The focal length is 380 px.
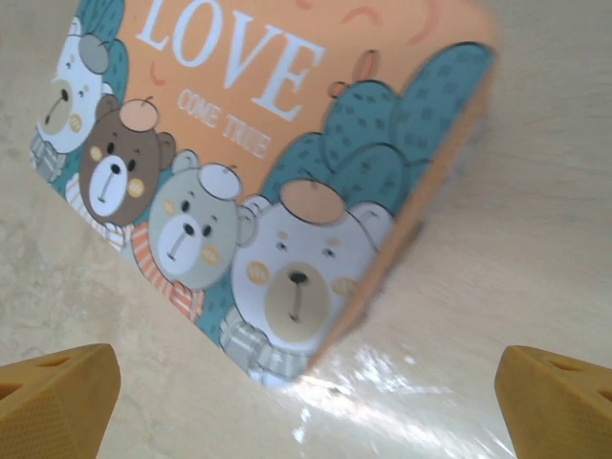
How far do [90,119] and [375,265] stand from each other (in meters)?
0.139

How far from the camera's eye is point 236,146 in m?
0.128

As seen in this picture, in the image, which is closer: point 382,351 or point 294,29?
point 294,29

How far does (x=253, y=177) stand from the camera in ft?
0.410

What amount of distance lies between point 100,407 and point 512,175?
0.536ft

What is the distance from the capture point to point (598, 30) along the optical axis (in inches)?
5.62

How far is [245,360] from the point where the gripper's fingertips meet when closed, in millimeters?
39

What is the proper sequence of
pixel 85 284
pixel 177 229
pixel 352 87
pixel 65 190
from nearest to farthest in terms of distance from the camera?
pixel 352 87, pixel 177 229, pixel 65 190, pixel 85 284

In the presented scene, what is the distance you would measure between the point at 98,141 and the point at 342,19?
0.377ft

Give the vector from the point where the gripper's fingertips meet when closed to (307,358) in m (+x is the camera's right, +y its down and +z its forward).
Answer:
(0.000, 0.007, 0.023)

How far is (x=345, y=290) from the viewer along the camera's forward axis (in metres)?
0.110

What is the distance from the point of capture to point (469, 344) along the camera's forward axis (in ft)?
0.530

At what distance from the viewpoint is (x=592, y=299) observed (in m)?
0.142

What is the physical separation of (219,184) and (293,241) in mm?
35

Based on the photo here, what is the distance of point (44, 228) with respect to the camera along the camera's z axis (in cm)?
30.5

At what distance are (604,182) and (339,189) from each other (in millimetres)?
108

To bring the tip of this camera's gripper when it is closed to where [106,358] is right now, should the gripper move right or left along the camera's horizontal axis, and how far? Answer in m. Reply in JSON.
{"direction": "left", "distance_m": 0.048}

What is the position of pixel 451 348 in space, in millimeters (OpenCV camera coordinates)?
(65, 53, 165)

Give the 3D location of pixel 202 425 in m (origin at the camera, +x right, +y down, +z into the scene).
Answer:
(-0.062, 0.120, 0.228)

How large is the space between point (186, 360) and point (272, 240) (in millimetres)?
151

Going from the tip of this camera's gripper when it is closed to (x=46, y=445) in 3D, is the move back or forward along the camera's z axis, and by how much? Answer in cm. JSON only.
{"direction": "back", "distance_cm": 2.2}

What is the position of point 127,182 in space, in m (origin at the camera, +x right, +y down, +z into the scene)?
(-0.072, -0.018, 0.153)

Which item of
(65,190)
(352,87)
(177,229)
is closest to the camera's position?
(352,87)

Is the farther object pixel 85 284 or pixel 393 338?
pixel 85 284

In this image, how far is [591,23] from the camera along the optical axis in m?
0.144

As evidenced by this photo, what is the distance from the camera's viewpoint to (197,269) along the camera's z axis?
0.135m
